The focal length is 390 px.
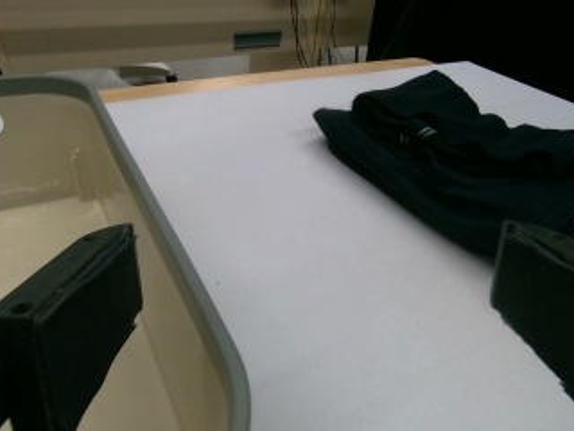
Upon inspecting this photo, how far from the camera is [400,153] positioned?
0.337 m

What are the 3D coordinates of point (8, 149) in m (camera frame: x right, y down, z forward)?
(-0.184, -0.043, 0.248)

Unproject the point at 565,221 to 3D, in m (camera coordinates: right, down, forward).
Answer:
(0.180, 0.004, 0.257)

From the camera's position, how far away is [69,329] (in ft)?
0.211

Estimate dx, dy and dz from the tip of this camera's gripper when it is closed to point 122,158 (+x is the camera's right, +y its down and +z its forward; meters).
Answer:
(-0.079, -0.033, 0.059)

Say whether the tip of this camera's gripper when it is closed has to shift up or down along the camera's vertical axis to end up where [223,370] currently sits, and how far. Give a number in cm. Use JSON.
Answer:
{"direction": "down", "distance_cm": 3.3}

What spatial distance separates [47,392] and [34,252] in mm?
219

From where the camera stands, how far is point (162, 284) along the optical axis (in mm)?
150

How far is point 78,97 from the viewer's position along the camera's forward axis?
23.8cm

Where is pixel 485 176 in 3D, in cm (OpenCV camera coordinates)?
(15.3, -3.0, 30.6)

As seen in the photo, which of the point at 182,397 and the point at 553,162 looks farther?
the point at 553,162

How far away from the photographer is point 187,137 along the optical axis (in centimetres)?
37.8

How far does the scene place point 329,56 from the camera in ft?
5.740

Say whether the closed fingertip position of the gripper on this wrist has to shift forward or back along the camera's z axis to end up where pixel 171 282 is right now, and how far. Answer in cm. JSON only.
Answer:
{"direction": "forward", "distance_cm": 2.2}

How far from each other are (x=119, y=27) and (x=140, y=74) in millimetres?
730

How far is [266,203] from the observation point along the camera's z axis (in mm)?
304

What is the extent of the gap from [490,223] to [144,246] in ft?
0.719

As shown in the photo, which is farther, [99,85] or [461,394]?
[99,85]

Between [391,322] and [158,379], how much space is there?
13.0 centimetres

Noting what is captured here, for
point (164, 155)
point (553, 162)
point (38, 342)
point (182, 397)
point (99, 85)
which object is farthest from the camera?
point (99, 85)

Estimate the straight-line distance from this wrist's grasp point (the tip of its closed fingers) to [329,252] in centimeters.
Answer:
15.6

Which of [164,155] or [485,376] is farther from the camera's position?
[164,155]

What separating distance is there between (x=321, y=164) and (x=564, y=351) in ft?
0.959

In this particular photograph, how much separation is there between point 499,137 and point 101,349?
0.380 m

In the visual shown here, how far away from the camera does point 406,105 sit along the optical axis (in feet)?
1.229

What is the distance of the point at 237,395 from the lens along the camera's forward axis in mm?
92

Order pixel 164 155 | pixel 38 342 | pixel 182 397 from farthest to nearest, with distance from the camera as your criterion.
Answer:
1. pixel 164 155
2. pixel 182 397
3. pixel 38 342
